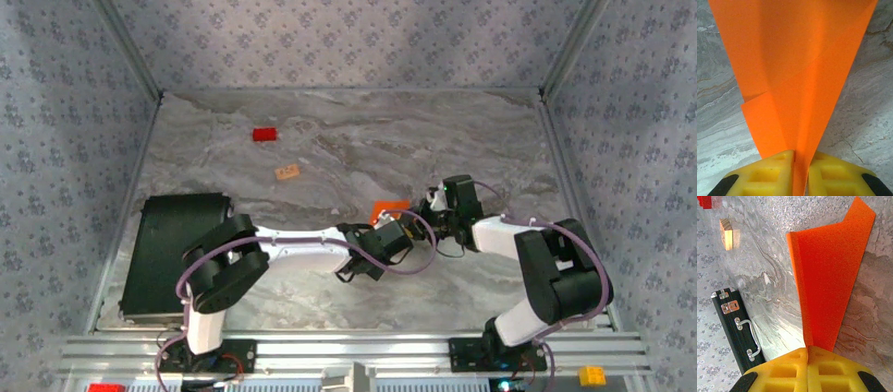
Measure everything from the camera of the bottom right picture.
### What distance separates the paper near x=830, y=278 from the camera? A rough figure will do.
In camera coordinates, the paper near x=830, y=278 has a depth of 0.10 meters.

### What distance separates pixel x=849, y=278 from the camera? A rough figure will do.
In camera coordinates, pixel x=849, y=278 has a depth of 0.09 meters.

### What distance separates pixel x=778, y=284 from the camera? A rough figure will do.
In camera coordinates, pixel x=778, y=284 has a depth of 0.20 meters.

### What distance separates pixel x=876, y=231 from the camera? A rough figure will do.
In camera coordinates, pixel x=876, y=231 has a depth of 0.08 meters.

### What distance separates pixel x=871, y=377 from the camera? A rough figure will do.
In camera coordinates, pixel x=871, y=377 has a depth of 0.06 meters.

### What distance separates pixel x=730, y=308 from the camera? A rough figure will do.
In camera coordinates, pixel x=730, y=308 has a depth of 0.44 meters.

